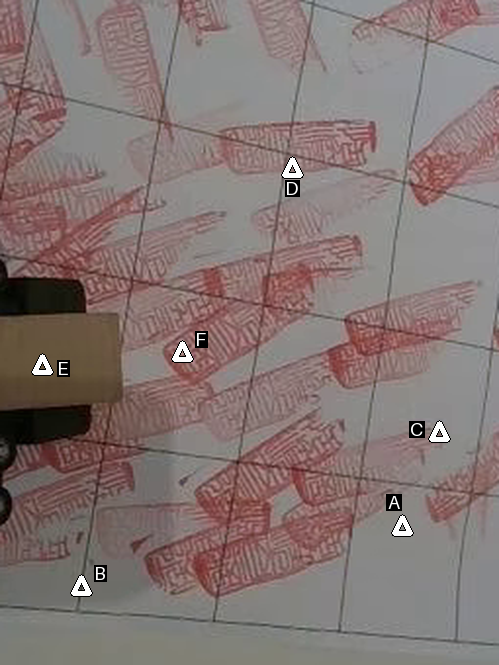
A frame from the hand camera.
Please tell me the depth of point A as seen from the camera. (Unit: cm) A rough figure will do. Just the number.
20
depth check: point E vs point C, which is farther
point C
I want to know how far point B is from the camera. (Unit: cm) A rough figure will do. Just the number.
18
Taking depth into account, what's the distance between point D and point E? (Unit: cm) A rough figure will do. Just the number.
8
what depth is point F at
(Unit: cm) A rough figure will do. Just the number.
19
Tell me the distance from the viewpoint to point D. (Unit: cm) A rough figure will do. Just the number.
20
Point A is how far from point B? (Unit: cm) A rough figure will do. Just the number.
8
